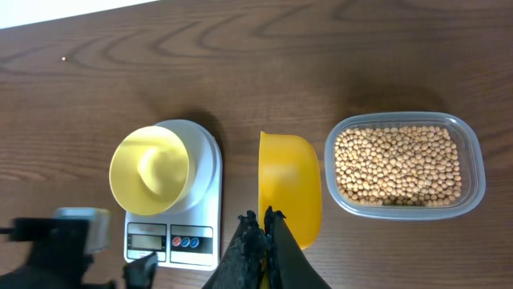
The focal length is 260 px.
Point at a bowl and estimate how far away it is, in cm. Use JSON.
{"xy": [151, 168], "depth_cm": 39.1}
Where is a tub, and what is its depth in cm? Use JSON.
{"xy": [474, 160], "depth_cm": 27.5}
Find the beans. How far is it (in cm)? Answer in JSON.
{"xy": [397, 164], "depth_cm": 30.7}
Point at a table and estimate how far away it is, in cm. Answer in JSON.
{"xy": [97, 80], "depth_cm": 50.4}
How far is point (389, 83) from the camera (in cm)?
38.5
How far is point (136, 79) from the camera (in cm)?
48.4
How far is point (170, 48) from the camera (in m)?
0.482
